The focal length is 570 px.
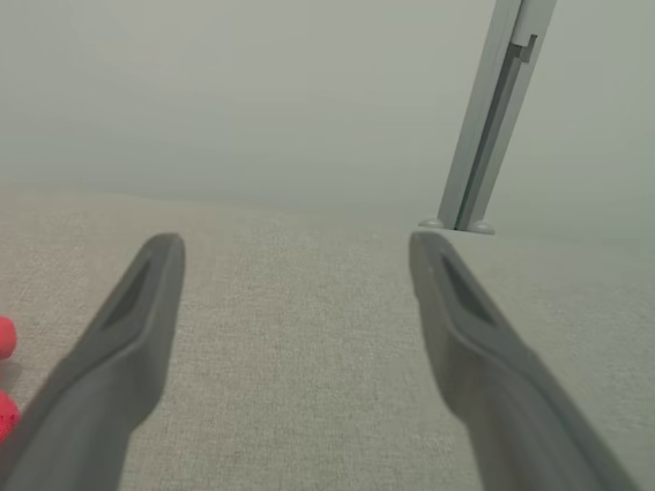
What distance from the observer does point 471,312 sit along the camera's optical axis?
0.09 m

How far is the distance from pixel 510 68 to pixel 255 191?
1.183 feet

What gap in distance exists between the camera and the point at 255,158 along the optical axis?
73.4 cm

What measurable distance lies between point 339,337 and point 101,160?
0.53 m

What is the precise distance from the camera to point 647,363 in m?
0.34

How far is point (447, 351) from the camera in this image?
0.08 m

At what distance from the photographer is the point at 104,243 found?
1.245ft

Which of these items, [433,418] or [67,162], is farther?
[67,162]

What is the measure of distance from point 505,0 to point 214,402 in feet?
1.94

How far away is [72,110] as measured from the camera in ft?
2.26

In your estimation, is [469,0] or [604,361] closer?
[604,361]

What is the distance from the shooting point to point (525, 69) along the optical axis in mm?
702

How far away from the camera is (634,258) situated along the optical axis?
0.49 m

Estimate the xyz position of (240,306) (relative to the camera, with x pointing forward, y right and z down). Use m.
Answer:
(0.332, -0.051, 0.035)

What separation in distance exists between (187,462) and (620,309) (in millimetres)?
310

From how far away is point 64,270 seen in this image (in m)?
0.34

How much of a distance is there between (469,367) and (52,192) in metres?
0.44

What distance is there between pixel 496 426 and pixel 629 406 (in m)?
0.28

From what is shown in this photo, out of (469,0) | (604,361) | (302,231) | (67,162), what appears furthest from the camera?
(67,162)

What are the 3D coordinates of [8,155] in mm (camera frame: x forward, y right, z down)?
(713, -416, -117)

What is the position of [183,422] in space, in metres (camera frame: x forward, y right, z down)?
(0.254, -0.064, 0.078)

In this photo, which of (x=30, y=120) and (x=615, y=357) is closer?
(x=615, y=357)

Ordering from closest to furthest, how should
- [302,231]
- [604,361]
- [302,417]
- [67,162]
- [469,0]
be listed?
[302,417] → [604,361] → [302,231] → [469,0] → [67,162]
